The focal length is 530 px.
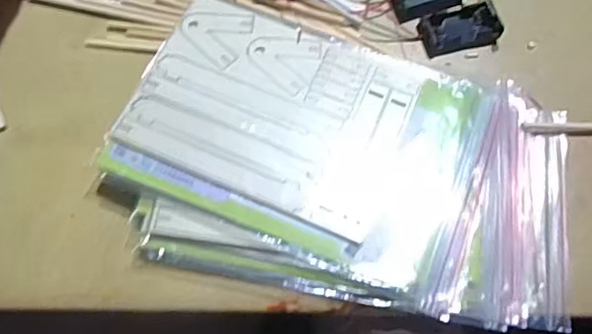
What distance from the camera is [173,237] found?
0.344 metres

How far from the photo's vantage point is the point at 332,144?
13.96 inches

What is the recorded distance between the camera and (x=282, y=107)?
363 millimetres

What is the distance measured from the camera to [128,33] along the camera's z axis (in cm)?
41.4

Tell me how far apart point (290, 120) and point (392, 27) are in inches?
4.98

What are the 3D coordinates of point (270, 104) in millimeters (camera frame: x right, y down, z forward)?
(-17, -43, 364)

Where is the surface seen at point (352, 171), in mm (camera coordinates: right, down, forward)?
(37, 3, 348)

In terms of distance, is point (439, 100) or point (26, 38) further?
point (26, 38)

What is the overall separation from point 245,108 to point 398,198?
119 millimetres

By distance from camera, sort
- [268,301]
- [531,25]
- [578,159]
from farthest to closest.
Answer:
[531,25] > [578,159] > [268,301]

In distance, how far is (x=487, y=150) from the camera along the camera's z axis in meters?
0.367

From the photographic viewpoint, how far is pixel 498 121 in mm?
378

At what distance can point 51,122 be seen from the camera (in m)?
0.391

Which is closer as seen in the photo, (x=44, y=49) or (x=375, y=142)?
(x=375, y=142)

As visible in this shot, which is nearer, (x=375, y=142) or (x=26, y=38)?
(x=375, y=142)

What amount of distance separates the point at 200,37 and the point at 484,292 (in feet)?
0.853

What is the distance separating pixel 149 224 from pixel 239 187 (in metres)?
0.063

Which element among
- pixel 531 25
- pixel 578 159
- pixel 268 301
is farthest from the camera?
pixel 531 25

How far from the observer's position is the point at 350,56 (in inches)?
14.87

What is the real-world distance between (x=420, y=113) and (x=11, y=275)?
0.947 ft

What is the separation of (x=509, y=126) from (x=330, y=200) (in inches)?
5.81

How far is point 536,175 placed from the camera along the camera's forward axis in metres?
0.379

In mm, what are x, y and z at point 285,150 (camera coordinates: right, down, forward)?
(-7, -11, 352)
